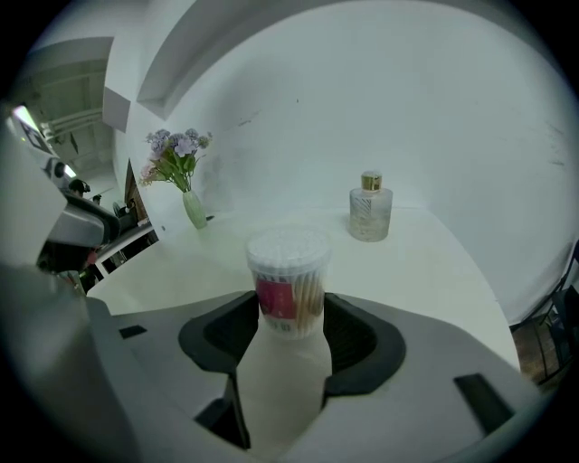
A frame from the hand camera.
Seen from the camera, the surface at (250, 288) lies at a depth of 16.8 centimetres.
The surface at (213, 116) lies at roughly 36.4 centimetres from the camera.
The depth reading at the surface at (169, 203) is 61.2 centimetres.
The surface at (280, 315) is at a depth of 7.9 centimetres.
